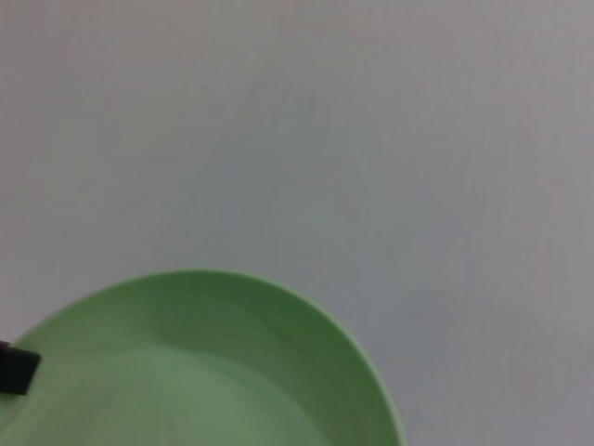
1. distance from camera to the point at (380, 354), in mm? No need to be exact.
539 millimetres
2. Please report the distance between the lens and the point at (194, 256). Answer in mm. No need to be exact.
582 millimetres
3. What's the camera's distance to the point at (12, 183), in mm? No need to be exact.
616 millimetres
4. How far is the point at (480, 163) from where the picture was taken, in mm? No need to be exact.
569 millimetres
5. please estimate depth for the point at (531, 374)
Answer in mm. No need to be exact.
514 millimetres
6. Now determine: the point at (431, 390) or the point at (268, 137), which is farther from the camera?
The point at (268, 137)
